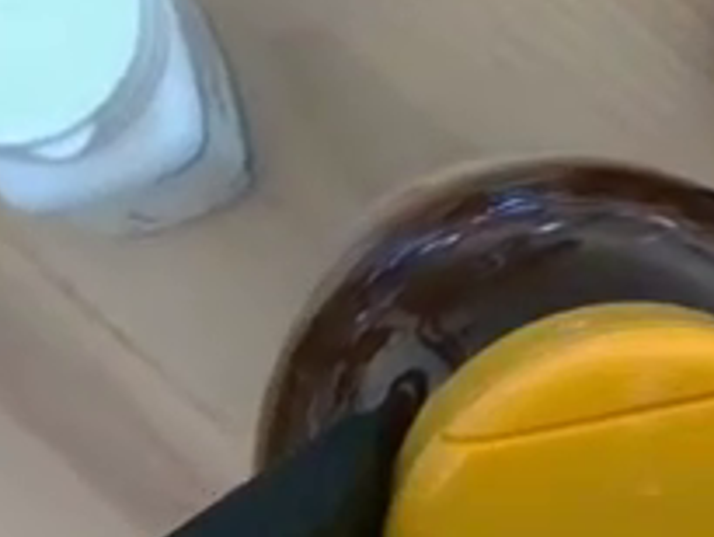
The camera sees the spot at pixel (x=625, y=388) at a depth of 90 millimeters.
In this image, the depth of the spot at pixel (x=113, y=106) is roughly 176 millimeters.
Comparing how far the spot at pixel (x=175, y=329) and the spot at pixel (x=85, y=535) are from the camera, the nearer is the spot at pixel (x=175, y=329).
